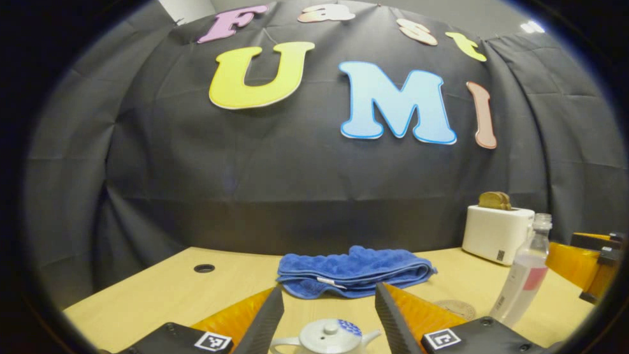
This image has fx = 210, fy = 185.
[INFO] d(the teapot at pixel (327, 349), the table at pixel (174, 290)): 35.3 centimeters
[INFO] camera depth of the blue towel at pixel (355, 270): 38.2 centimeters
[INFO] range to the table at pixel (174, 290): 28.0 centimeters
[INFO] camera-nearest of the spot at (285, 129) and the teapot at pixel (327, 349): the teapot at pixel (327, 349)
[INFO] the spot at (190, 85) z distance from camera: 54.8 centimeters
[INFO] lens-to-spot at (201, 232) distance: 55.8 centimeters
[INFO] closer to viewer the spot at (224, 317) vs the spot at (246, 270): the spot at (224, 317)
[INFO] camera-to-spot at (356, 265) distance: 40.0 centimeters
